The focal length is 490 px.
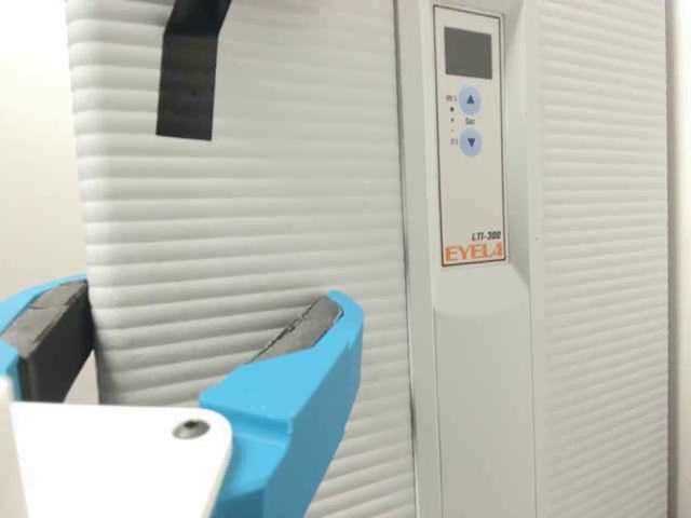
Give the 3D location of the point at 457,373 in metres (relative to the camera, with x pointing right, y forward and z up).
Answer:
(0.045, 0.196, -0.046)

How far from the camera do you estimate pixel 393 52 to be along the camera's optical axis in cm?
17.7

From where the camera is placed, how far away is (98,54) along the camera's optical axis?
135 mm

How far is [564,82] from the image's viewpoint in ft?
0.71

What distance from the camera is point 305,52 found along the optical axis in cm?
16.1

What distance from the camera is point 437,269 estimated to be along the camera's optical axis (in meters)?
0.19

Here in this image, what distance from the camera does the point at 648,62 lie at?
23.4cm

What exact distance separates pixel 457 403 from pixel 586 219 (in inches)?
4.16

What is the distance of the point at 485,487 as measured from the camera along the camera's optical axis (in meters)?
0.20

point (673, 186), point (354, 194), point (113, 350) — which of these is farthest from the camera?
point (673, 186)

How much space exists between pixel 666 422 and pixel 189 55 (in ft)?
0.92

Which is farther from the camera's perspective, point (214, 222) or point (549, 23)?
point (549, 23)

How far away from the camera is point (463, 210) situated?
0.20 meters

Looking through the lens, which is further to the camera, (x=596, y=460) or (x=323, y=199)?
(x=596, y=460)

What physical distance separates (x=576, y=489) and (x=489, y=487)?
0.05 metres

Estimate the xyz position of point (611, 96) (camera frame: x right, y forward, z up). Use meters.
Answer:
(0.124, 0.227, 0.075)

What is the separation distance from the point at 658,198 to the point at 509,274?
10.1 centimetres

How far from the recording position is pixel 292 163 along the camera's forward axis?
160 millimetres

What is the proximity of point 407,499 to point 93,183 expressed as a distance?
15.8 centimetres

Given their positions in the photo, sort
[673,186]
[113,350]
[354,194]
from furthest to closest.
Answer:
1. [673,186]
2. [354,194]
3. [113,350]

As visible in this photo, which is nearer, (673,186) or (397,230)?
(397,230)

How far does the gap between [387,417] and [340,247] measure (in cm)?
6.7

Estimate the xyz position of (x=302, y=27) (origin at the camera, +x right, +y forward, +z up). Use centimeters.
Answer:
(-1.4, 16.0, 7.6)
